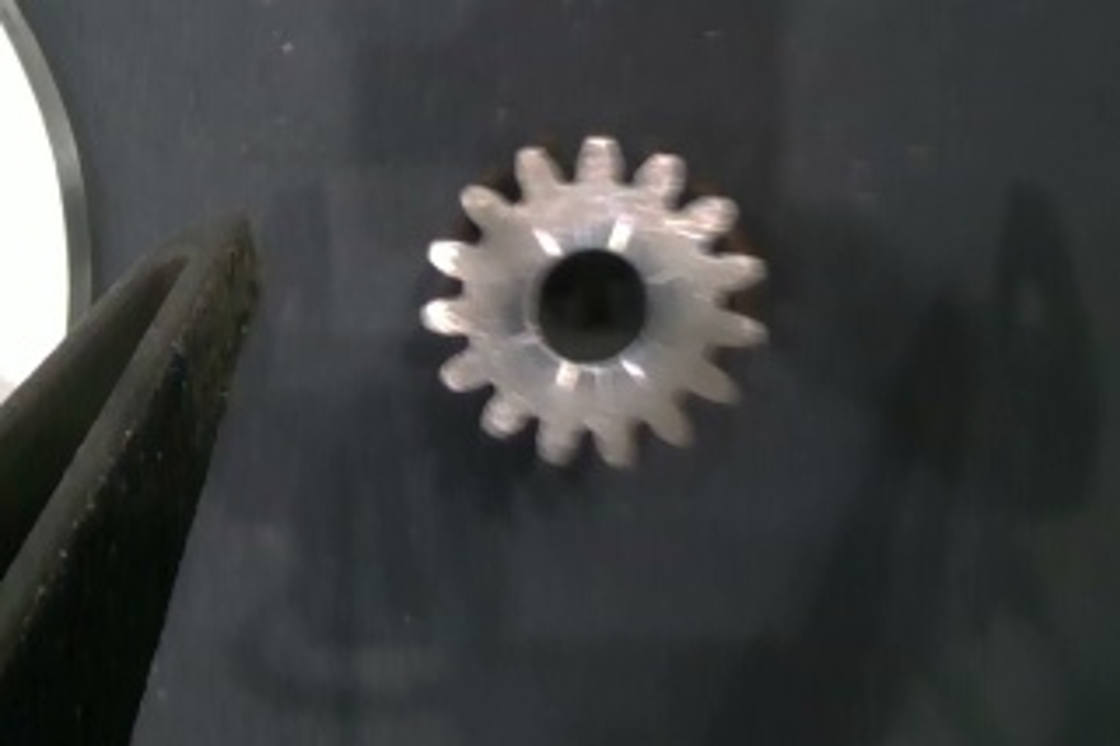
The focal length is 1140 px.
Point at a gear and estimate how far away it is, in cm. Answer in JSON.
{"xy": [589, 313], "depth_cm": 14.9}
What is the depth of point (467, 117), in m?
0.16
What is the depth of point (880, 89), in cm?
16.0
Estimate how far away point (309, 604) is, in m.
0.18
